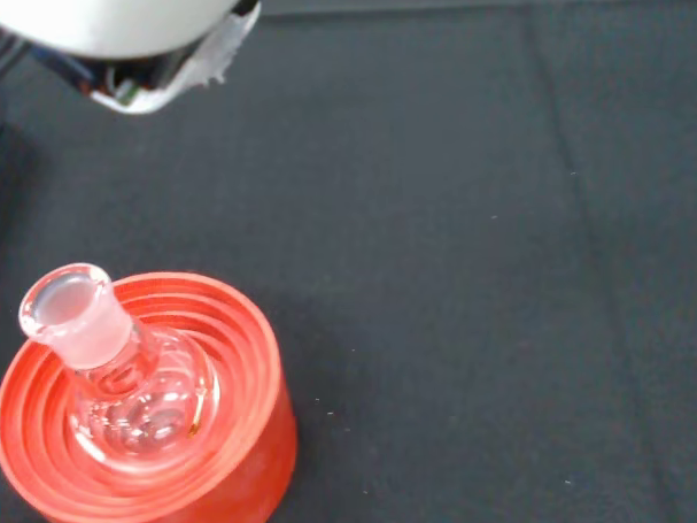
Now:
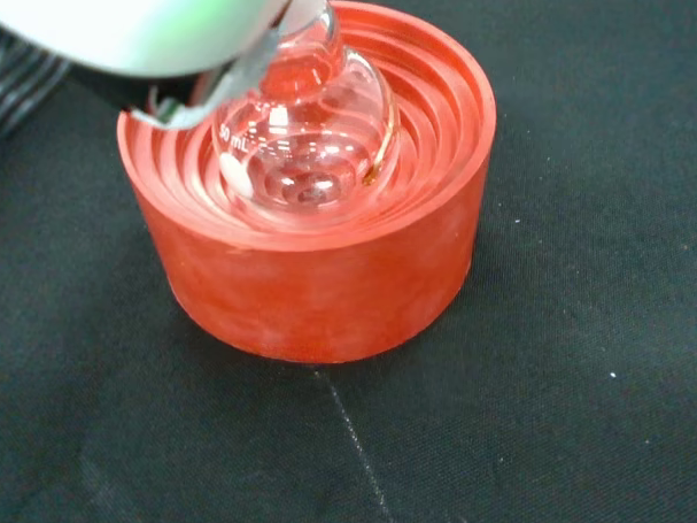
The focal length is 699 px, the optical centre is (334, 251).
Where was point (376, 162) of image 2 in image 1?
[195, 421]
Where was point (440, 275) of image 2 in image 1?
[260, 492]
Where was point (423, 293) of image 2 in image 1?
[249, 510]
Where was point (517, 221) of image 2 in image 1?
[330, 413]
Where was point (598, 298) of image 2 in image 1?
[391, 475]
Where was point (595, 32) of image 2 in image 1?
[389, 220]
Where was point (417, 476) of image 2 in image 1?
out of view
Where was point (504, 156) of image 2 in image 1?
[320, 352]
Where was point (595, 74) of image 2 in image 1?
[389, 261]
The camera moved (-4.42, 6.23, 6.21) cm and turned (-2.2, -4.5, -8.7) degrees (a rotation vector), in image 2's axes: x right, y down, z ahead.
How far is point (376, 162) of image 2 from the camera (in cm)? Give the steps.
In image 1: (195, 421)
Lens distortion: small
With the camera's turn undone = (195, 421) rotated by (2.2, 4.5, 8.7) degrees = (231, 373)
Parallax in y = 373 - 162 = 211 px
Pixels from centre = 373 - 251 = 122 px
Depth = (focal length * move down - pixels from centre * move ahead) / parallax = (699 * 6.23 - 122 * 6.21) / 211 = (4354.77 - 757.62) / 211 = 3597.15 / 211 = 17.0 cm
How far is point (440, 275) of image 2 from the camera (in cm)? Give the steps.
In image 1: (260, 492)
Lens distortion: small
With the camera's turn undone = (260, 492) rotated by (2.2, 4.5, 8.7) degrees = (283, 451)
Parallax in y = 451 - 275 = 176 px
Pixels from centre = 451 - 251 = 200 px
Depth = (focal length * move down - pixels from centre * move ahead) / parallax = (699 * 6.23 - 200 * 6.21) / 176 = (4354.77 - 1242) / 176 = 3112.77 / 176 = 17.7 cm
